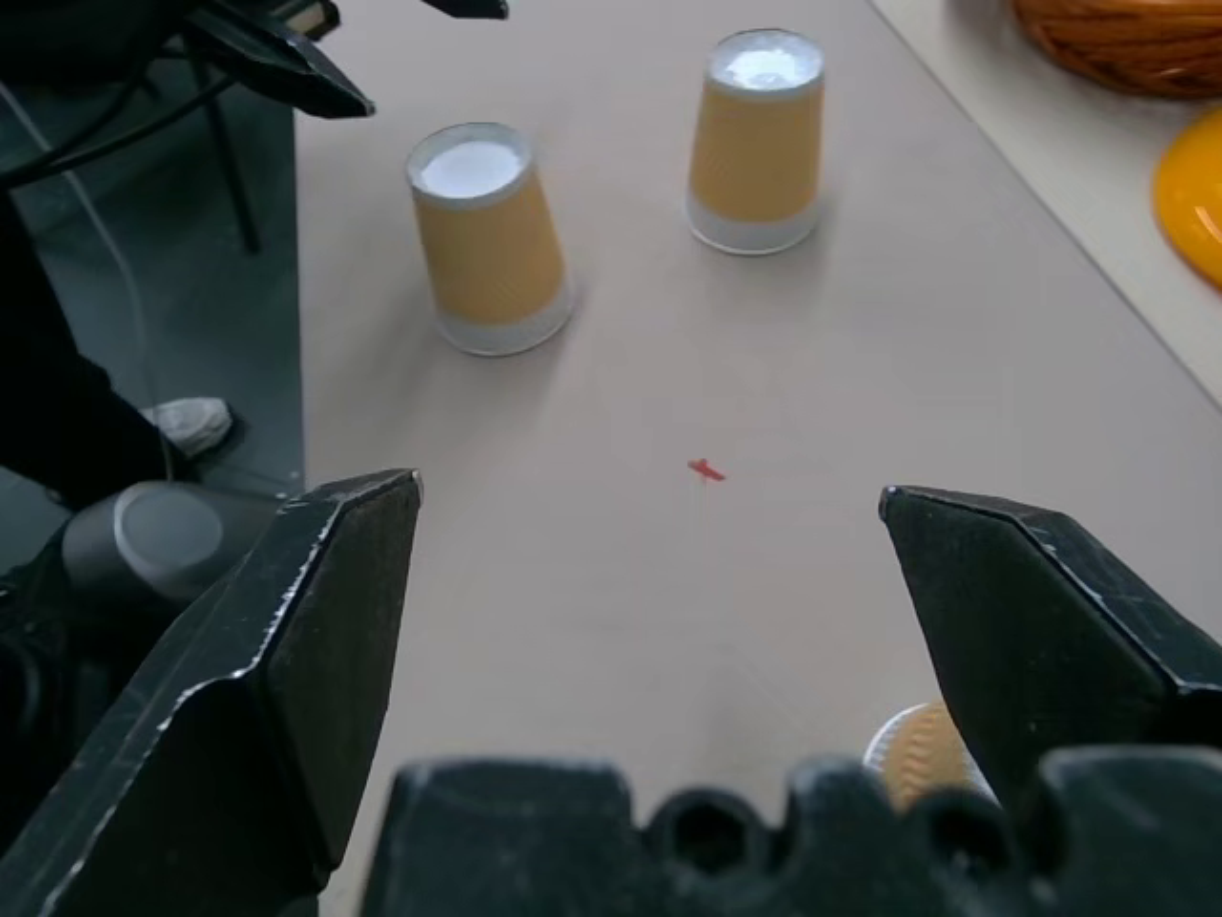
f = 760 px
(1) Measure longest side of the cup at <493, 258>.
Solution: about 10.1 centimetres
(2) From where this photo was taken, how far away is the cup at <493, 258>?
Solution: about 32.5 centimetres
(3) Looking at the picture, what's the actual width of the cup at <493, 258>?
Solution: about 5.8 centimetres
